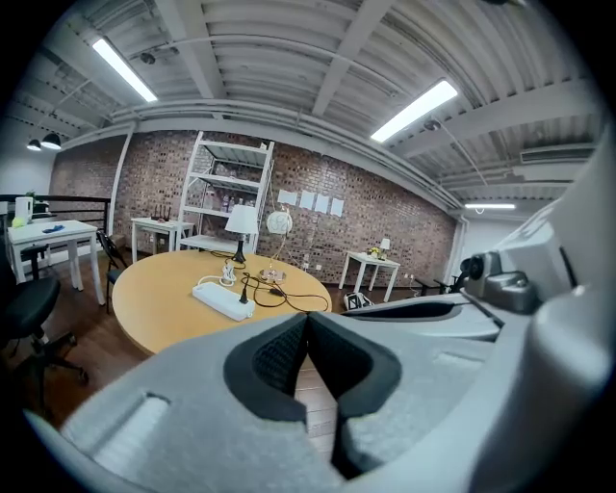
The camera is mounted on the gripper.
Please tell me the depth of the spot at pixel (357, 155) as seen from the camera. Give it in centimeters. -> 249 cm.
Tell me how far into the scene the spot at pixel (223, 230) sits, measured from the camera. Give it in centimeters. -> 213 cm.
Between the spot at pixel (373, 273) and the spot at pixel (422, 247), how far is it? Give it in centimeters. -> 180 cm.
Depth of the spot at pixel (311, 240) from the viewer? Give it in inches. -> 99 in.
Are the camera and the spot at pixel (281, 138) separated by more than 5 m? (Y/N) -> N.
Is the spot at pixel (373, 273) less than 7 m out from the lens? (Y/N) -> Y.
